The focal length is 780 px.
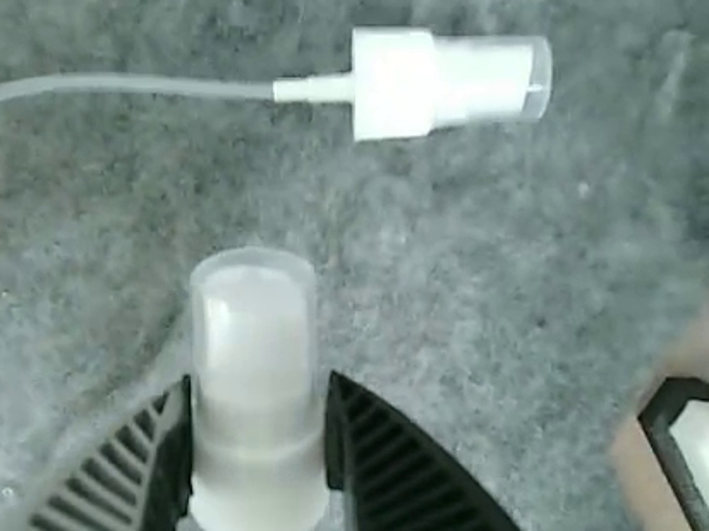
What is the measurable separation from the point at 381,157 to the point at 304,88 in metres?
0.025

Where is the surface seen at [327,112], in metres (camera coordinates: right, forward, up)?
(-0.007, 0.186, 0.036)

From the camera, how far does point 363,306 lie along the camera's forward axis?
7.58 inches

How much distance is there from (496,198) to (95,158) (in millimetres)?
96

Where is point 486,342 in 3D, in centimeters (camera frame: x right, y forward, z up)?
(3.3, 19.7, -1.9)

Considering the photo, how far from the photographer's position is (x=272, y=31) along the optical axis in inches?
7.22

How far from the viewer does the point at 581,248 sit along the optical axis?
0.646ft

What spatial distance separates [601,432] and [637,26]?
0.099m

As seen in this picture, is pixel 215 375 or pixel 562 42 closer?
pixel 215 375

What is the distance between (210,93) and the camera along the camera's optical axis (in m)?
0.183

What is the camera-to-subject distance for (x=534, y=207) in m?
0.194

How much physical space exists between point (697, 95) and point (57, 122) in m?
0.152

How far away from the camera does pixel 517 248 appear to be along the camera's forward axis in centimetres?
19.5

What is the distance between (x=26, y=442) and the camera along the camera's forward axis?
18.1cm

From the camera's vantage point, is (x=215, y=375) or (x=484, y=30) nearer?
(x=215, y=375)

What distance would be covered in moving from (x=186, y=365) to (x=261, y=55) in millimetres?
76

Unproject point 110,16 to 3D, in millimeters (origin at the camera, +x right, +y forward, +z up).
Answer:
(-57, 181, 58)

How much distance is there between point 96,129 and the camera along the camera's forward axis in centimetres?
18.1

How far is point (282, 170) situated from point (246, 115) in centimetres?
1.5

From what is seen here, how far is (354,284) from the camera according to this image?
0.629ft
